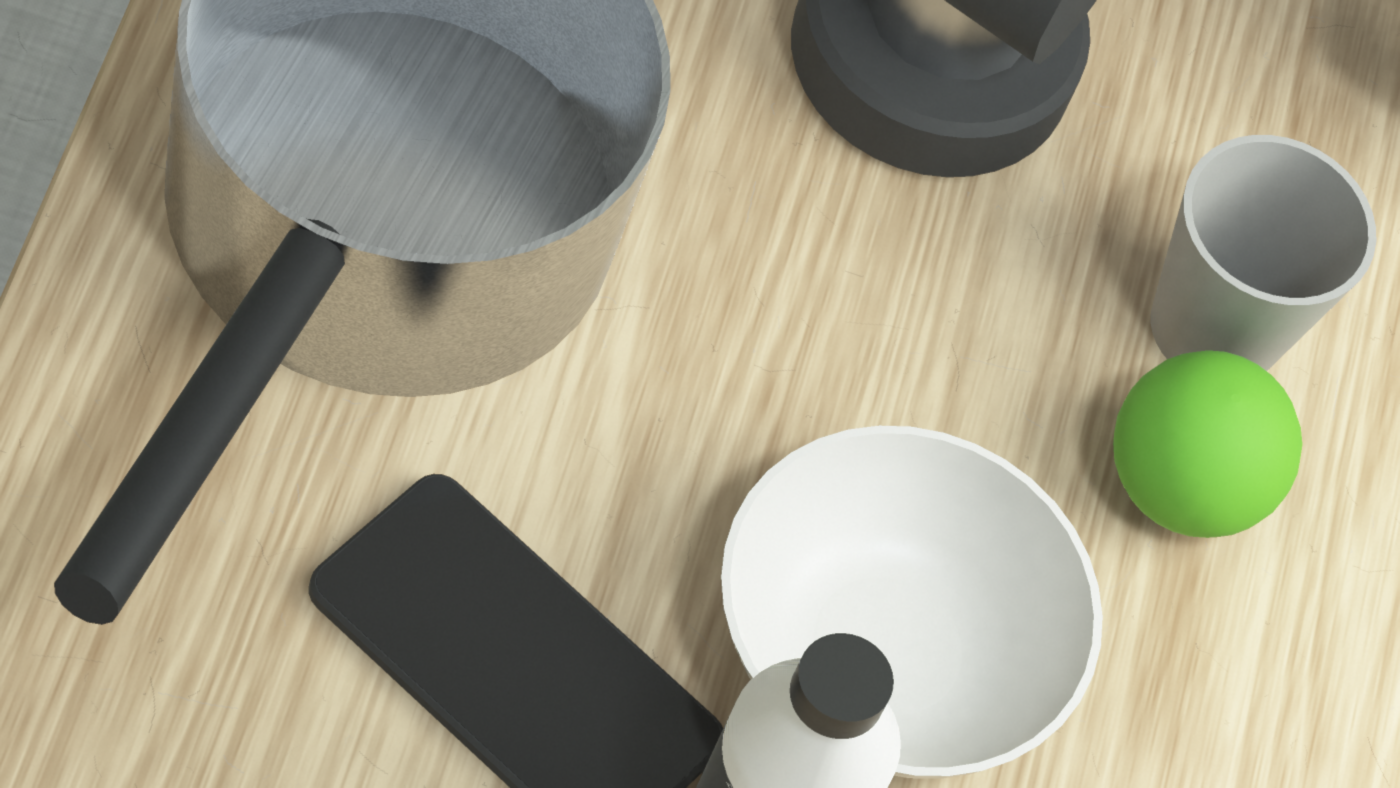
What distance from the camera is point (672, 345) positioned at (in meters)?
1.427

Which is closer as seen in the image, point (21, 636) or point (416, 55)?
point (21, 636)

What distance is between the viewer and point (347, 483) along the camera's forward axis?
137.4cm

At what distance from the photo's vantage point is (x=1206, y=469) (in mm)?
1377

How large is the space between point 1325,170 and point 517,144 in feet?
0.964

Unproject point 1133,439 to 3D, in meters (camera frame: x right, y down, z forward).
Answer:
(0.152, 0.016, 1.392)

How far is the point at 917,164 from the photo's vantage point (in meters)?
1.475

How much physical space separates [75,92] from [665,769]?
0.944 metres

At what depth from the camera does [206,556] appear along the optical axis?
1.350 metres

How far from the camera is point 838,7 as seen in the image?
1472mm

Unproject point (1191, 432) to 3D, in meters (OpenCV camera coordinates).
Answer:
(0.171, 0.013, 1.378)

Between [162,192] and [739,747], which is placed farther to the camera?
[162,192]

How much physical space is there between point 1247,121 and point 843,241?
17.7 cm

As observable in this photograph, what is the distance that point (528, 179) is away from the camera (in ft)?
4.743

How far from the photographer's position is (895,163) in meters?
1.477

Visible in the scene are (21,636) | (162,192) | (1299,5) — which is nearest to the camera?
(21,636)

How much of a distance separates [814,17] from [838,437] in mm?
184
